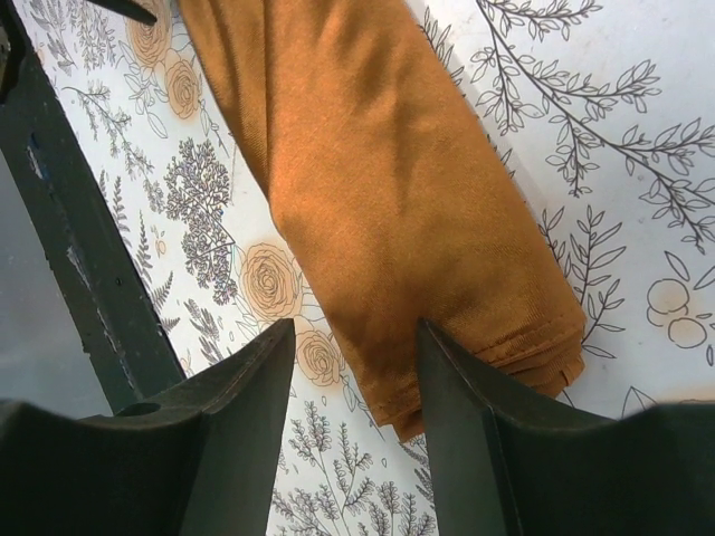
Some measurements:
(1) For my depth test, please say which of point <503, 436> and point <453, 275> is the farther object.
Solution: point <453, 275>
(2) Is it point <449, 95> or point <144, 106> that's farther from the camera?
Solution: point <144, 106>
(3) What's the z-distance of point <254, 223> from the camera (inches)? Leave out the unit.
Solution: 8
(4) Now find how far point <323, 490> is from point <503, 436>. I need it in inches. Leave out the unit.
Solution: 7
